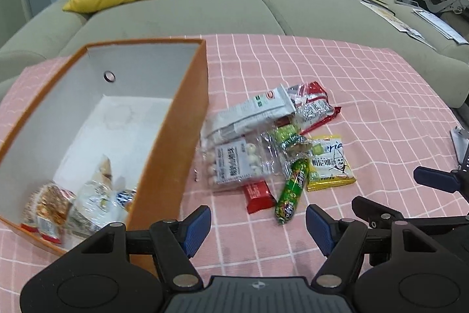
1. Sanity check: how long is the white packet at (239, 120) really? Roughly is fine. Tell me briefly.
0.14 m or so.
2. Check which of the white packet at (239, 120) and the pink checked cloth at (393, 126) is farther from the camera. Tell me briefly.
The pink checked cloth lies farther out.
